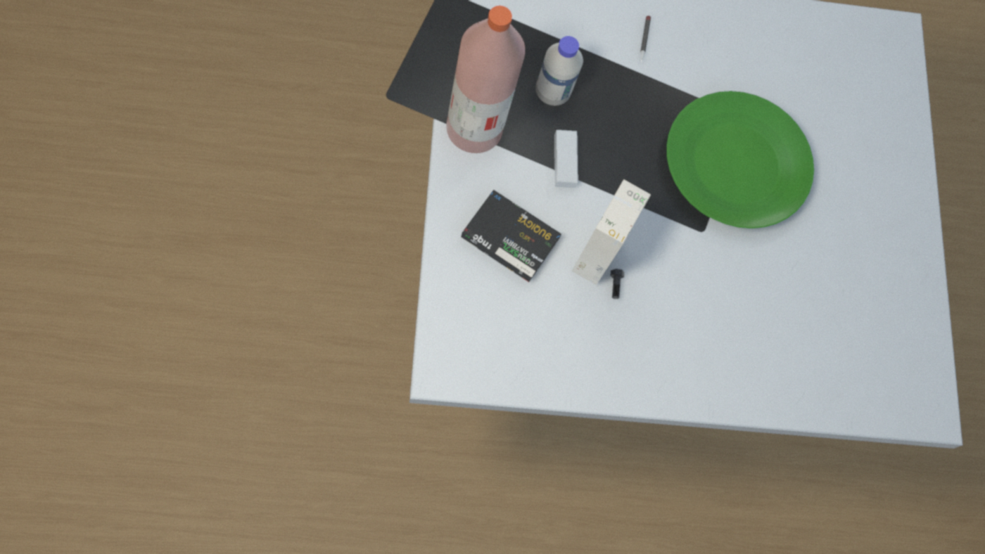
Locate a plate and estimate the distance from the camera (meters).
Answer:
(740, 159), 1.701 meters

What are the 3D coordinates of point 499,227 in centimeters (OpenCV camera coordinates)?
(1.0, -7.4, 159.0)

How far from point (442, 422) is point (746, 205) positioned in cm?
100.3

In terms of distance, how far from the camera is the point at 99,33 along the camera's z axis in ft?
8.646

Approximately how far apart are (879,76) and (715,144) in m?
0.331

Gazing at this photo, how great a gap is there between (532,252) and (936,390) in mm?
645

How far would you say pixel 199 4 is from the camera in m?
2.697

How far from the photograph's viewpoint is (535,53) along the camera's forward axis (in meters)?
1.725

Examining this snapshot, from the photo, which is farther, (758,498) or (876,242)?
(758,498)

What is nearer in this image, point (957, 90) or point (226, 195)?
point (226, 195)

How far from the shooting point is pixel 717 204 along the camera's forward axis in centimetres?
166.3

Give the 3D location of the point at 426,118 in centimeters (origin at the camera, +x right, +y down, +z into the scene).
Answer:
(-16.6, -39.6, 266.8)

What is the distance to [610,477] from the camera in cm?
242.0

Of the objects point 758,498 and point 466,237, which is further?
point 758,498

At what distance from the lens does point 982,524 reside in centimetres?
249.1

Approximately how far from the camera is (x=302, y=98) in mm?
2644

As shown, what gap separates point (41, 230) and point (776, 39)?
1672mm

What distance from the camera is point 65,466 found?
228.1cm
